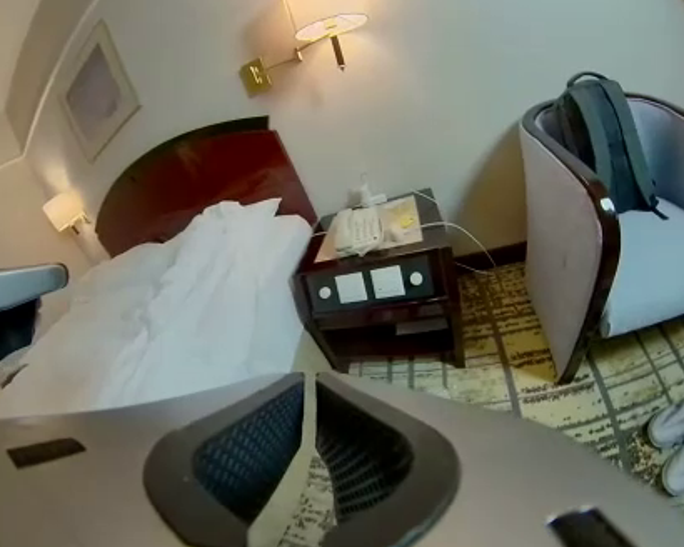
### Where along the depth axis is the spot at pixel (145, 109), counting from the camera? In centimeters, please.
It's 93 cm away.

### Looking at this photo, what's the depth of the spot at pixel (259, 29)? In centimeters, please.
Looks like 69 cm.

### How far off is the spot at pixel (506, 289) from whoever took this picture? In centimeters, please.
The depth is 109 cm.

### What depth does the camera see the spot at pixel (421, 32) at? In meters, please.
I'd say 0.66 m.

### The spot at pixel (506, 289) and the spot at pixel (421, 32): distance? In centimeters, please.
Estimated: 111 cm.

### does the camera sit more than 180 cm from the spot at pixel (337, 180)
no

